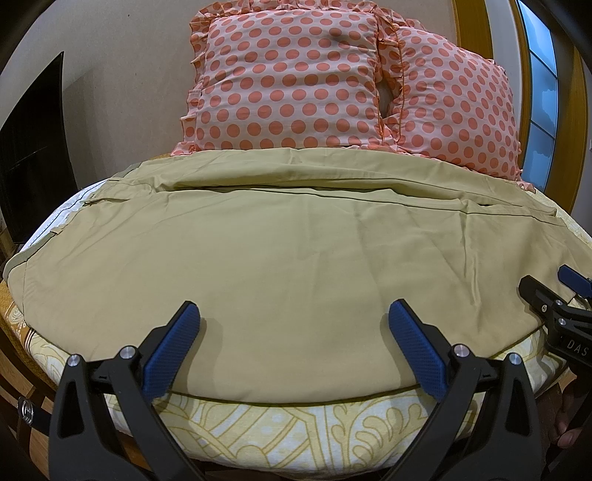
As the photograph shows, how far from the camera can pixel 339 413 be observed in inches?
2.82

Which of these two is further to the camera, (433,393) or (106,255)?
(106,255)

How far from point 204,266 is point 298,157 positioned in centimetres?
23.8

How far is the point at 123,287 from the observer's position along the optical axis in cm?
12.1

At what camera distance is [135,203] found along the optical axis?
226mm

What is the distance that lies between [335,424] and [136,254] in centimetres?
17.9

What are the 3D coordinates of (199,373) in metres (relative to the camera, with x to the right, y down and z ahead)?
(-0.043, 0.059, 0.083)

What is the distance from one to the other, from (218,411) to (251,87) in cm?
50.4

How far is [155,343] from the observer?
69 mm

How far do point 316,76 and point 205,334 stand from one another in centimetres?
47.8

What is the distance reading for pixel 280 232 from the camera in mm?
176

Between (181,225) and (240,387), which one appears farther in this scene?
(181,225)

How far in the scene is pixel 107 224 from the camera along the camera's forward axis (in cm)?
19.3

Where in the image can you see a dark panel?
(33, 148)

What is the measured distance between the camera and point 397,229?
17.7cm

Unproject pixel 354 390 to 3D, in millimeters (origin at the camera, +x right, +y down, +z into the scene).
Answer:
(25, 62, 78)

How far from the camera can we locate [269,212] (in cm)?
20.3

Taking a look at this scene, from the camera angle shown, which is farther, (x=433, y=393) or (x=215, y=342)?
(x=215, y=342)
